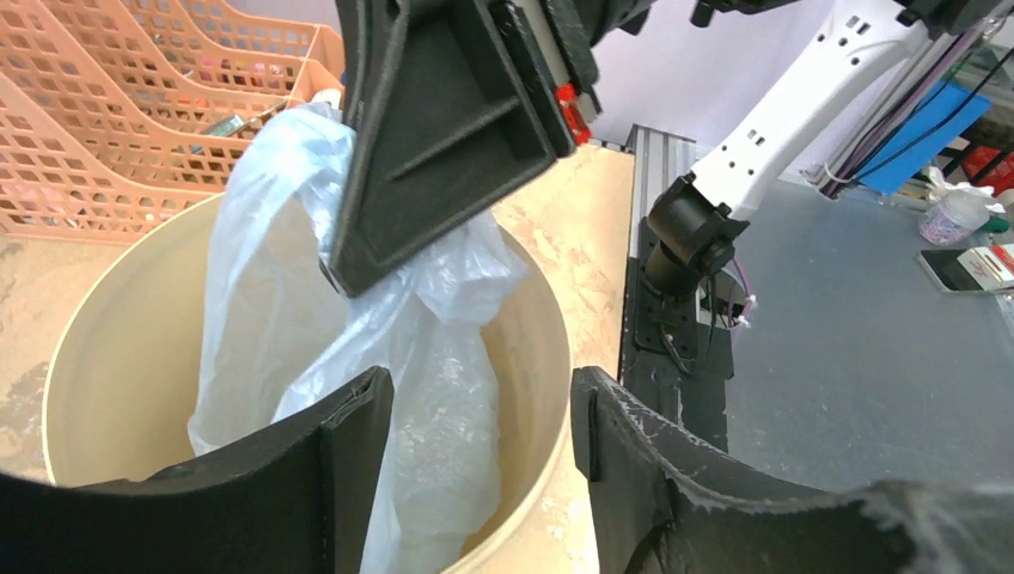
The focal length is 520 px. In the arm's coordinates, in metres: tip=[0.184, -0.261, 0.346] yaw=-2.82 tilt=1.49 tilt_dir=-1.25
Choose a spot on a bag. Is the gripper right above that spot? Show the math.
Bag: pixel (359, 311)
Where the gripper would land: (461, 525)
Error right in the picture ≈ -0.040 m
Error up in the picture ≈ 0.021 m
Picture right, in the arm's axes = (cos(yaw), sin(yaw)) = (cos(-2.82), sin(-2.82)) = (-0.949, -0.316)
Picture up, in the arm's axes = (-sin(yaw), cos(yaw)) = (0.316, -0.949)
Move = error right × picture right + error up × picture up = -0.040 × (-0.949, -0.316) + 0.021 × (0.316, -0.949) = (0.045, -0.007) m
New position = tip + move = (0.184, -0.261) + (0.045, -0.007) = (0.229, -0.268) m
Length of the move = √(0.045² + (-0.007)²) = 0.046 m
Lined up (within 0.02 m)? 0.046 ≥ 0.02, so no
